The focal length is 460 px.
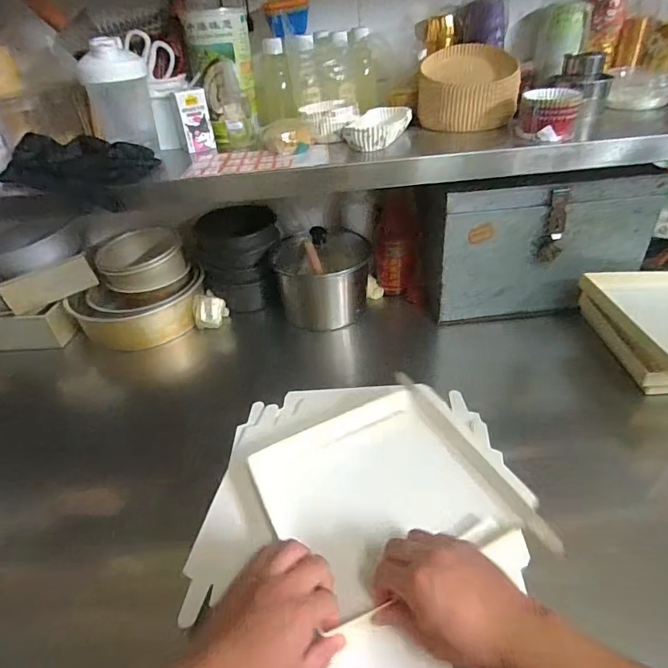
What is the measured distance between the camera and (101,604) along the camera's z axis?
4.340 feet

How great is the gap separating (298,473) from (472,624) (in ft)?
0.824

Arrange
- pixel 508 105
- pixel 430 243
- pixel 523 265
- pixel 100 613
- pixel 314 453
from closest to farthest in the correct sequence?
pixel 314 453, pixel 508 105, pixel 523 265, pixel 430 243, pixel 100 613

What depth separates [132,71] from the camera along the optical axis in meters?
0.671

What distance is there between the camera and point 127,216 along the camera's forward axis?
93.8 centimetres

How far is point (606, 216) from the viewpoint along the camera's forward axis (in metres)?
0.729

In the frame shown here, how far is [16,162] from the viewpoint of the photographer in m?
0.671

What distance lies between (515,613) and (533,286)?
0.579 m

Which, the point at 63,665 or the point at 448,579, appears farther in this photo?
the point at 63,665

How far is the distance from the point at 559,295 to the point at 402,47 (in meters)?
0.507

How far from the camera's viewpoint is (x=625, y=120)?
778 millimetres

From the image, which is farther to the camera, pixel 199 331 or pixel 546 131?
pixel 199 331

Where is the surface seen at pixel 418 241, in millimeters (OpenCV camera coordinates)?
(165, -180, 886)

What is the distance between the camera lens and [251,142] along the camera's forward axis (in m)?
0.748

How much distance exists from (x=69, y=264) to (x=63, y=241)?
47mm

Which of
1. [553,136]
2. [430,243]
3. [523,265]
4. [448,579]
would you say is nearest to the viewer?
[448,579]

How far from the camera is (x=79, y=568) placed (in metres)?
1.305

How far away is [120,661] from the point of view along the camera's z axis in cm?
131.4

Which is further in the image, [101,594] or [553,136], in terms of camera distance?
[101,594]

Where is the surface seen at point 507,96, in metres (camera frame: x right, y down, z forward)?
(0.260, -0.355, 0.685)

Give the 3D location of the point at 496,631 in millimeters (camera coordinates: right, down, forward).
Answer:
(126, 229, 355)

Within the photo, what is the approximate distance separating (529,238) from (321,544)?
0.561 m

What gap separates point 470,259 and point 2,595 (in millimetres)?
1412
